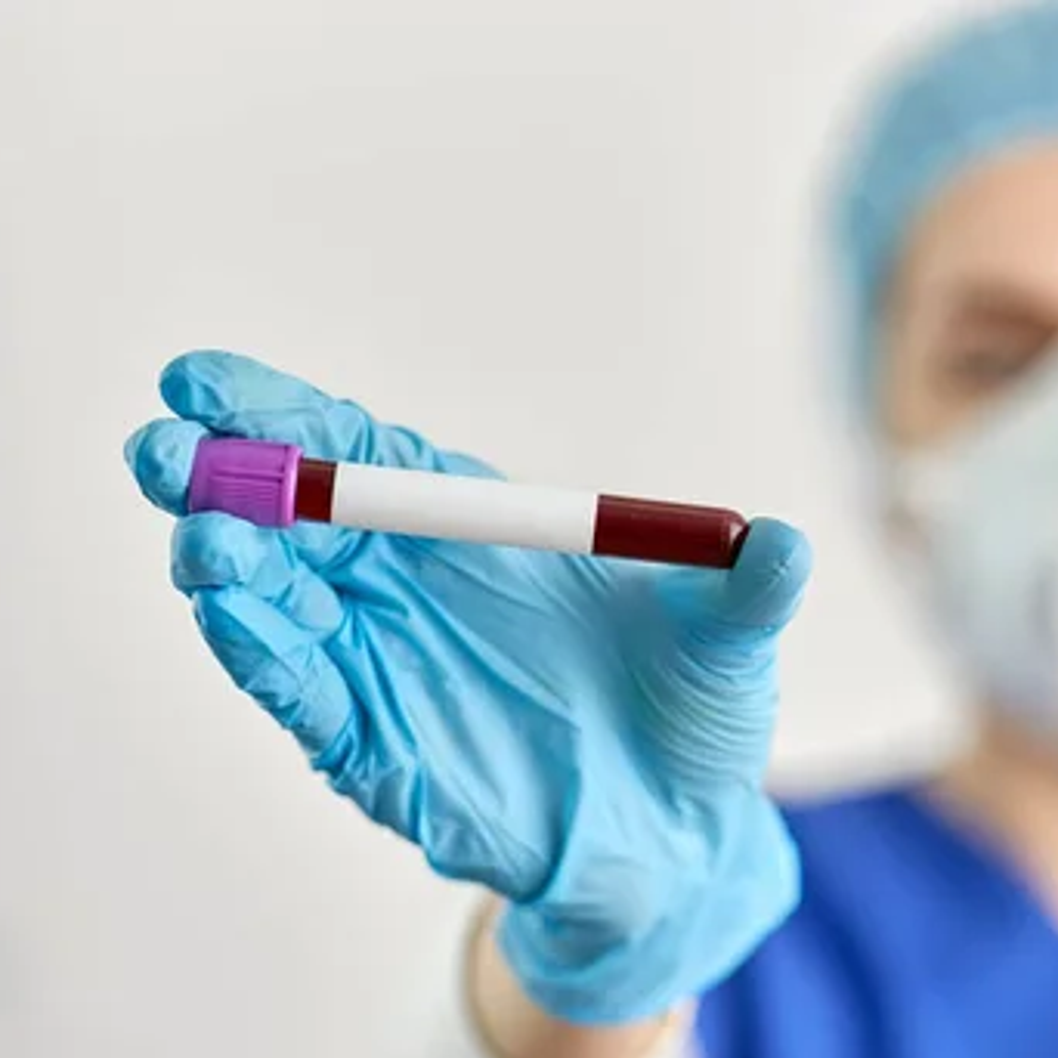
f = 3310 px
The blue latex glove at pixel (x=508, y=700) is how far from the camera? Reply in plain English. 0.704 metres.
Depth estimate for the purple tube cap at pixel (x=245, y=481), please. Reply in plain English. The camera is 0.650 metres from the purple tube cap at pixel (x=245, y=481).
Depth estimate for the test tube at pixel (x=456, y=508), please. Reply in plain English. Maybe 0.659 metres.
